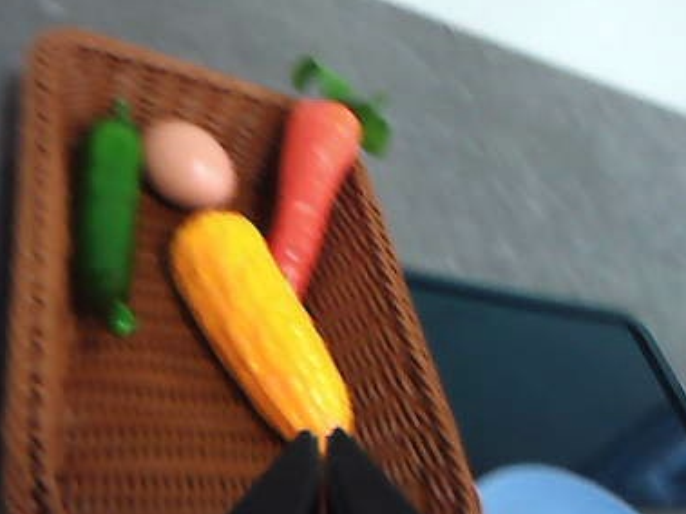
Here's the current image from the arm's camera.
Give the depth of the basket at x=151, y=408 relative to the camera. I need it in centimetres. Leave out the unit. 37
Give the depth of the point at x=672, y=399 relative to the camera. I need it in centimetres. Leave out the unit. 62
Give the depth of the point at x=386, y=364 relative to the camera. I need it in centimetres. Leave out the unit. 41
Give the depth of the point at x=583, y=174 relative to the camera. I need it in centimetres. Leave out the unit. 82
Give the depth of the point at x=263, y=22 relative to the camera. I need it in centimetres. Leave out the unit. 68
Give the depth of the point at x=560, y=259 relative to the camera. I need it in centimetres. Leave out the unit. 68
